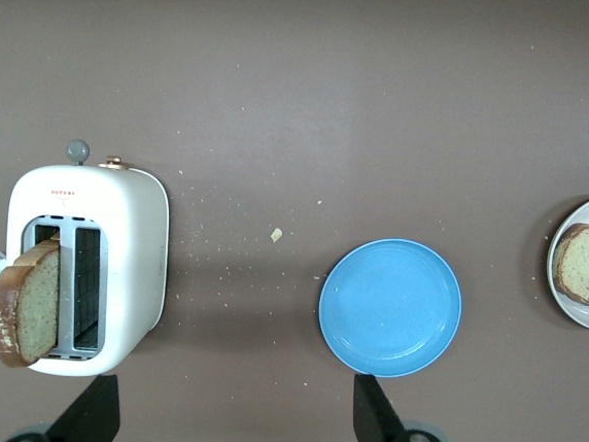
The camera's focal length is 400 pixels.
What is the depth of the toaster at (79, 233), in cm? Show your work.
Actual size ≈ 24.2 cm
Edge pixels: (73, 375), (83, 142)
Size in pixels = sqrt((83 - 73)^2 + (375 - 142)^2) = 233 px
Distance from the camera = focal length * actual size / size in pixels = 400 * 24.2 / 233 = 41.5 cm
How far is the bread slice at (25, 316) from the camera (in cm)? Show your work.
Actual size ≈ 10.3 cm
Edge pixels: (24, 366), (27, 252)
Size in pixels = sqrt((27 - 24)^2 + (366 - 252)^2) = 114 px
Distance from the camera = focal length * actual size / size in pixels = 400 * 10.3 / 114 = 36.1 cm
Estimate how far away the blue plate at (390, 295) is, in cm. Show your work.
Actual size ≈ 19.6 cm
Edge pixels: (319, 308), (460, 308)
Size in pixels = 460 - 319 = 141 px
Distance from the camera = focal length * actual size / size in pixels = 400 * 19.6 / 141 = 55.6 cm
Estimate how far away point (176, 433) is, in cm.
59.5
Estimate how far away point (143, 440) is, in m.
0.596
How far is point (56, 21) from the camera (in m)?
0.527
